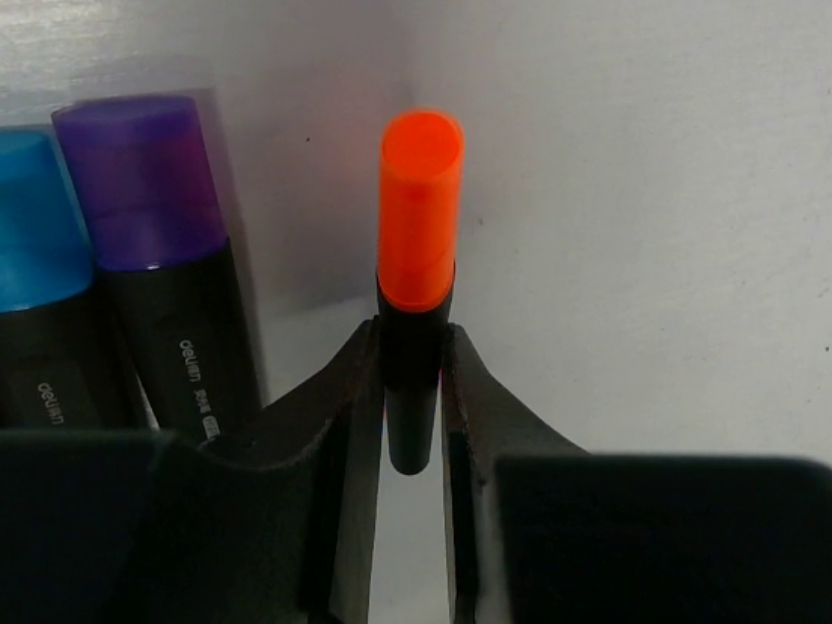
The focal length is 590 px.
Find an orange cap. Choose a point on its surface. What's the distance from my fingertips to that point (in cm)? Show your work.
Where the fingertips would meet: pixel (415, 336), depth ≈ 14.9 cm
Orange cap: pixel (422, 142), depth ≈ 10.9 cm
Forward = object depth - fingertip depth = 10.9 - 14.9 = -4.0 cm
Right of the fingertips ≈ 0.3 cm
Down from the fingertips ≈ -4.0 cm
Distance = √(forward² + right² + down²) = √((-4.0)² + 0.3² + (-4.0)²) = 5.7 cm
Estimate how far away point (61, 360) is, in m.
0.129
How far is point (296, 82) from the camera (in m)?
0.133
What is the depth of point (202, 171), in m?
0.125
